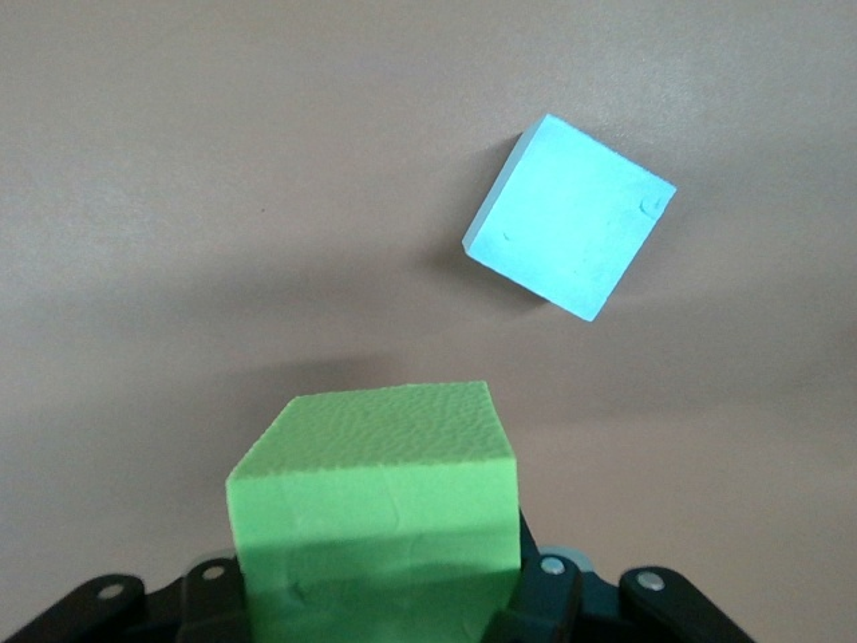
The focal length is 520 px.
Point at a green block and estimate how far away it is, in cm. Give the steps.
Pixel: (372, 501)
Opposite edges: (232, 522), (517, 510)
Span in the image = √((517 - 232)² + (522 - 510)²) = 285 px
Physical span ≈ 6.0 cm
Depth = focal length × physical span / span in the image = 520 × 6.0 / 285 = 10.9 cm
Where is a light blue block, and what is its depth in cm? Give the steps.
Pixel: (569, 210)
Opposite edges: (525, 287), (607, 147)
Span in the image = √((607 - 525)² + (287 - 147)²) = 162 px
Physical span ≈ 6.1 cm
Depth = focal length × physical span / span in the image = 520 × 6.1 / 162 = 19.6 cm
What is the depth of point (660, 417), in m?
0.28
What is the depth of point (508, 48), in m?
0.24
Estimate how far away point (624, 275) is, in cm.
26.4
